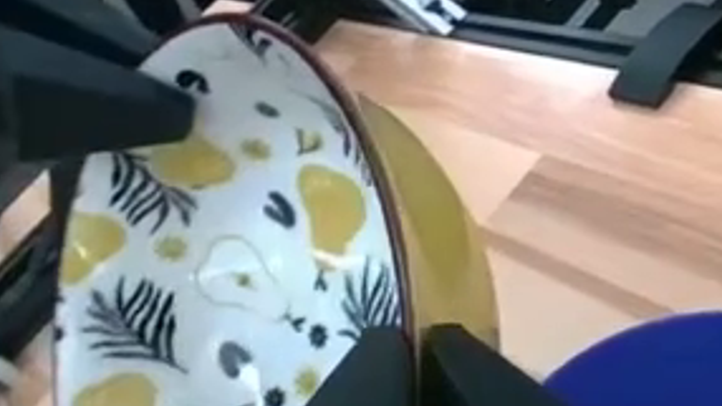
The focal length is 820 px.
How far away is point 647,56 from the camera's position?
1.180 feet

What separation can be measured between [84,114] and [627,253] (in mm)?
213

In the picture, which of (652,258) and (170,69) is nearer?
(170,69)

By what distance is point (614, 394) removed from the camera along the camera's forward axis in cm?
23.5

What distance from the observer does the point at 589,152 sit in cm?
35.1

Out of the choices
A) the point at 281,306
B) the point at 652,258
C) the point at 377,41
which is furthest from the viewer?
the point at 377,41

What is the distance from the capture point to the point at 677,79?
348mm

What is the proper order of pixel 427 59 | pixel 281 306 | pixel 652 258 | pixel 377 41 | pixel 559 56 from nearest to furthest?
pixel 281 306 < pixel 652 258 < pixel 559 56 < pixel 427 59 < pixel 377 41

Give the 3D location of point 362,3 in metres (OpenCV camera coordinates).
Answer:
(0.001, -0.132, 0.545)

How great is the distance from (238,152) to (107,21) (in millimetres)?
43

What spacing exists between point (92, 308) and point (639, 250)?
0.673 ft

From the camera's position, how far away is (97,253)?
7.18 inches

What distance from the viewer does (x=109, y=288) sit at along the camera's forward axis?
18.1 centimetres

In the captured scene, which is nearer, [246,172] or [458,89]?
[246,172]

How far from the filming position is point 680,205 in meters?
0.308

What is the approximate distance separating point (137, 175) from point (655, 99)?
0.793ft

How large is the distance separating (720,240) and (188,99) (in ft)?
0.673

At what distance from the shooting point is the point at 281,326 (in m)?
0.163

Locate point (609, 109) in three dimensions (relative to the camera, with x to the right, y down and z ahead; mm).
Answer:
(109, -41, 362)

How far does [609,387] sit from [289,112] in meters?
0.135

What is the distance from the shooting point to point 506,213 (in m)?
0.354

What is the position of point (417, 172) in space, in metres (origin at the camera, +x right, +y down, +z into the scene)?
(0.008, -0.004, 0.116)

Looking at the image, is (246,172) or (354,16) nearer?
(246,172)
